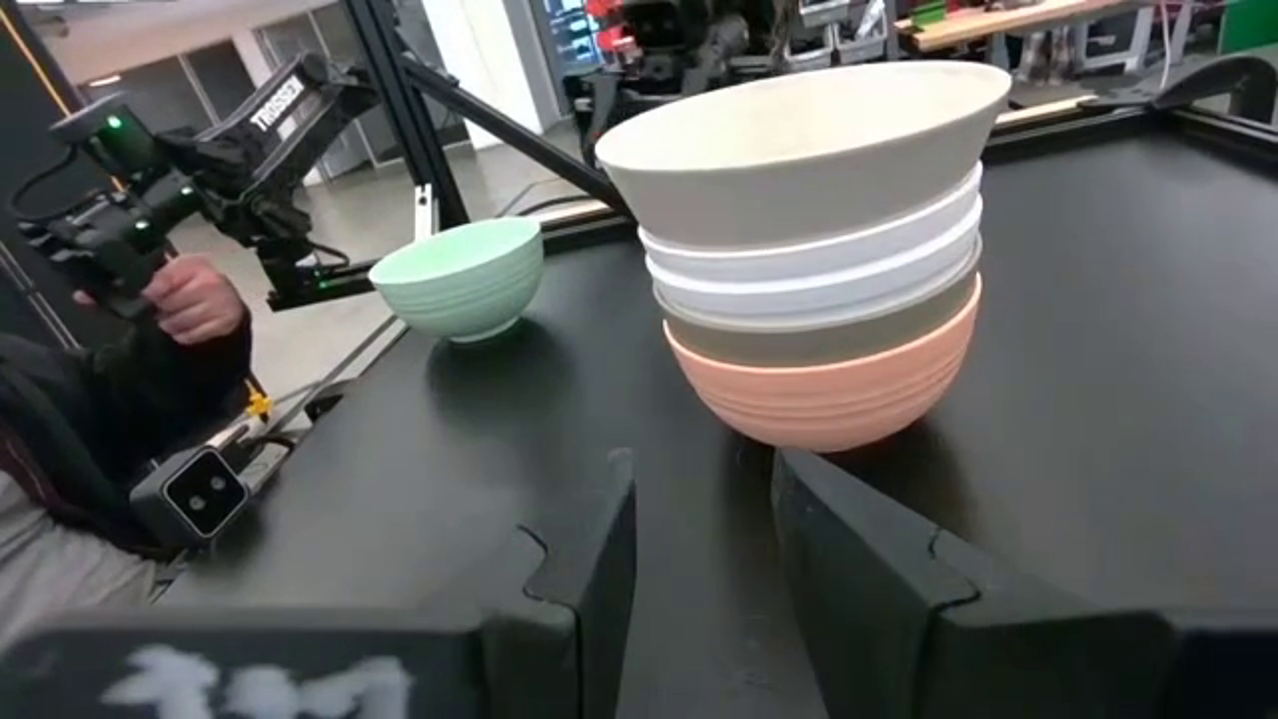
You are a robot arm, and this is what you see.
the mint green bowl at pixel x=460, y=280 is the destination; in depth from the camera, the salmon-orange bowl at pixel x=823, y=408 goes farther
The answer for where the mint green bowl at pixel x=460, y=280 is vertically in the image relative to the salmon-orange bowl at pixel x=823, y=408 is up.
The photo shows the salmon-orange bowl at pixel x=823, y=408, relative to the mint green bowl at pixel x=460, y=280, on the right.
